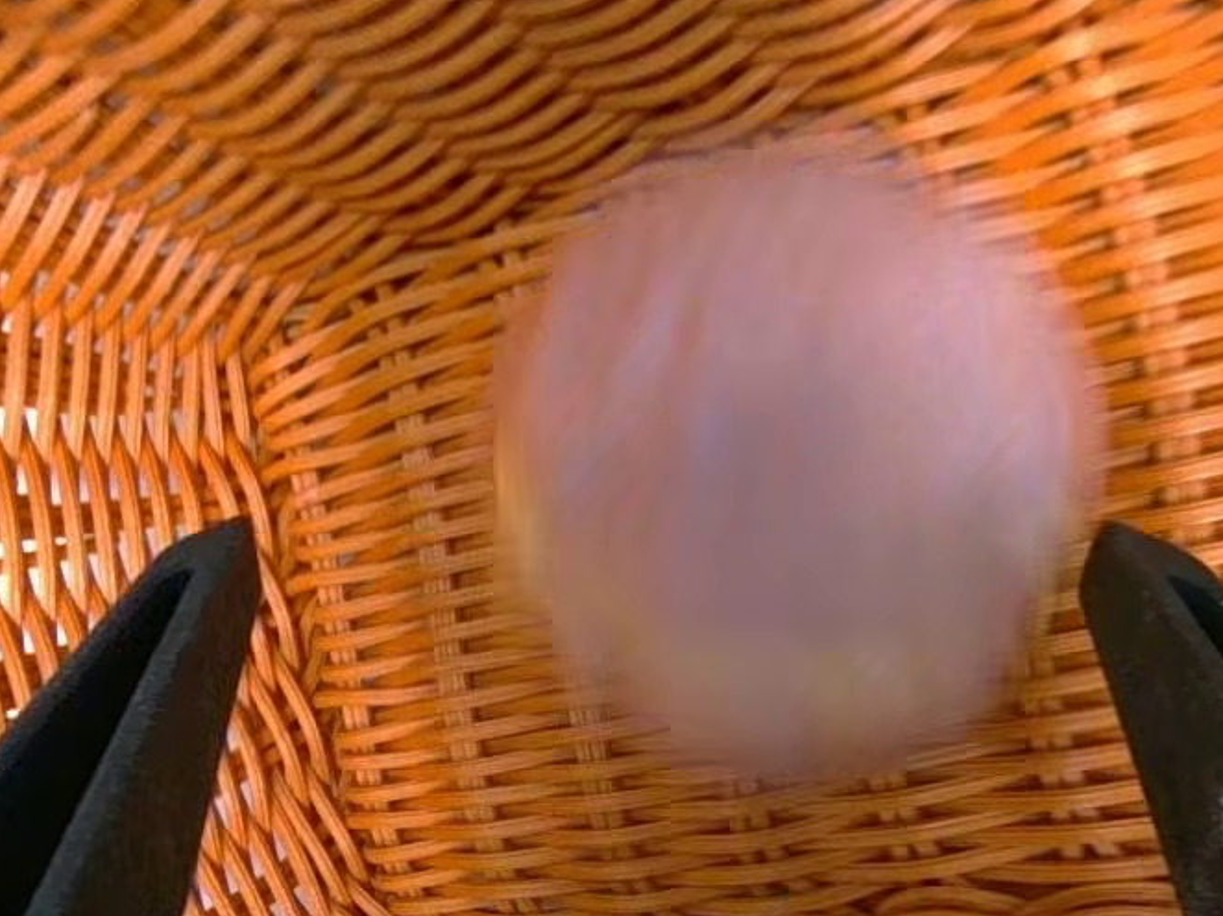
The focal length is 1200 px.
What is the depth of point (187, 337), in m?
0.210
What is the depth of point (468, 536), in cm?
20.9
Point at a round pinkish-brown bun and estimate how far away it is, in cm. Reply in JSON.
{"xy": [791, 462], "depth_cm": 17.7}
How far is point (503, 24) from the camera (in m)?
0.159
